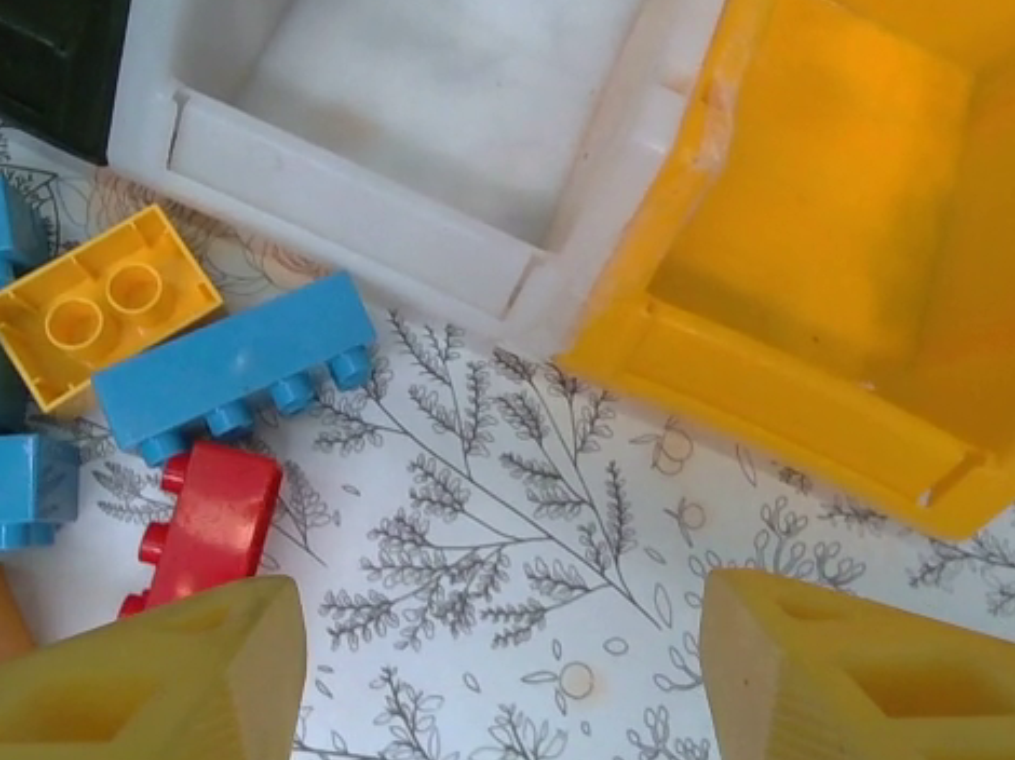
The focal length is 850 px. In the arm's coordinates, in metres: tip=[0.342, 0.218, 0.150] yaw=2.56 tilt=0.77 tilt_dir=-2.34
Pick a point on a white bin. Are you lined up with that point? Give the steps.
White bin: at (445, 14)
Going straight down, the gripper lands at: (410, 587)
Error right in the picture: about 0.009 m
Error up in the picture: about 0.171 m
Picture right, in the arm's axes = (cos(yaw), sin(yaw)) = (cos(2.56), sin(2.56)) = (-0.836, 0.549)
Picture up, in the arm's axes = (-sin(yaw), cos(yaw)) = (-0.549, -0.836)
Move = error right * picture right + error up * picture up = 0.009 * (-0.836, 0.549) + 0.171 * (-0.549, -0.836) = (-0.101, -0.138) m
New position = tip + move = (0.342, 0.218) + (-0.101, -0.138) = (0.241, 0.080) m
Distance to move = sqrt((-0.101)^2 + (-0.138)^2) = 0.171 m
Lined up (within 0.02 m)? 0.171 >= 0.02, so no
